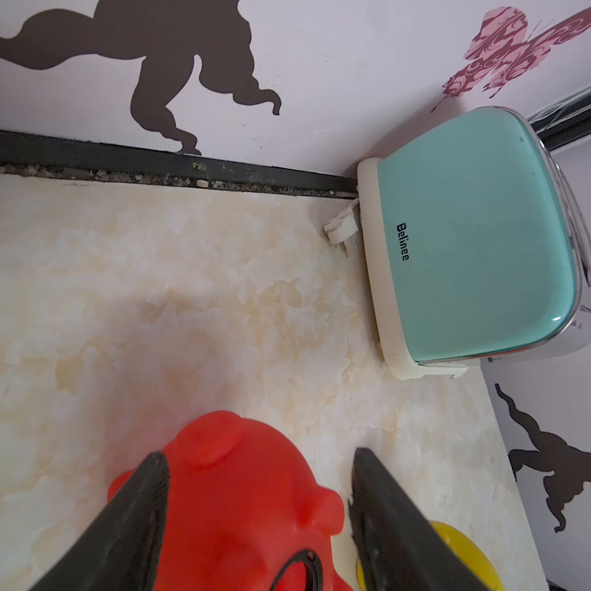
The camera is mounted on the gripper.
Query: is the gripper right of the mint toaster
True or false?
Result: False
